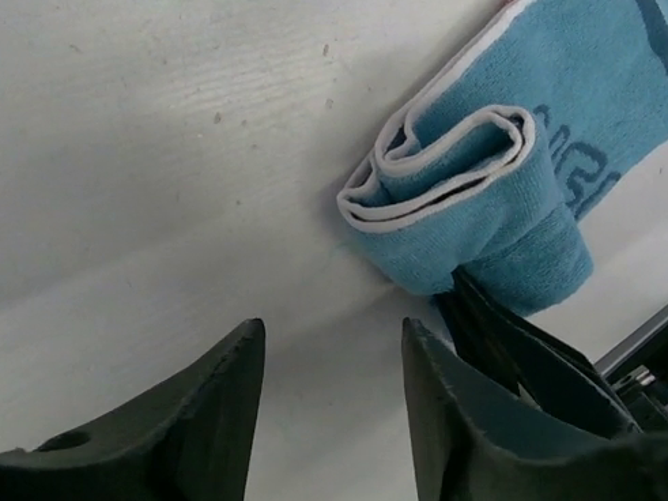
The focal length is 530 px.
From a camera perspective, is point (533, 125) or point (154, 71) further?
point (533, 125)

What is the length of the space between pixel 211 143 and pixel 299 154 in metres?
0.034

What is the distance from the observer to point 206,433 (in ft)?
0.305

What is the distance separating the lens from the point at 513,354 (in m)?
0.199

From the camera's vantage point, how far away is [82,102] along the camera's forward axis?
0.485 ft

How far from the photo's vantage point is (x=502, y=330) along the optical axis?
8.24 inches

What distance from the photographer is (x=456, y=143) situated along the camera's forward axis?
0.618ft

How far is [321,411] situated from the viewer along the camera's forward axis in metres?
0.261

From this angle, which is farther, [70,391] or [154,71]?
[70,391]

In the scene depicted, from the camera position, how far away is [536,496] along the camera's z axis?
47 millimetres

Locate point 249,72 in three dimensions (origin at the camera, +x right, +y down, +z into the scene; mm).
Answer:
(-27, -57, 169)

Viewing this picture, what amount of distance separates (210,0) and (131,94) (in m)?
0.036

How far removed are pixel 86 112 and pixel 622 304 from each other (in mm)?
404

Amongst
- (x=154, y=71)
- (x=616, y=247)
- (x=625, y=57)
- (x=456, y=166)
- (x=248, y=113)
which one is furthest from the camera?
(x=616, y=247)

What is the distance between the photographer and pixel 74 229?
0.161 meters

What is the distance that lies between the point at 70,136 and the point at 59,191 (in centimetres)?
1.6

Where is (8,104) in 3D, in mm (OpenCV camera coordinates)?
(-84, -38, 139)

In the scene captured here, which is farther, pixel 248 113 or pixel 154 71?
pixel 248 113

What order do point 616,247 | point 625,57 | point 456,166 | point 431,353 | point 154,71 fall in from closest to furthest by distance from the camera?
point 431,353, point 154,71, point 456,166, point 625,57, point 616,247

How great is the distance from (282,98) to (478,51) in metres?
0.081

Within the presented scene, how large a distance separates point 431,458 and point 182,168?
0.117 meters

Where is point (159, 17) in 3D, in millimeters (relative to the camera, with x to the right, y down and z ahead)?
(-49, -65, 148)

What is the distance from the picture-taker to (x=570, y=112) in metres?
0.234
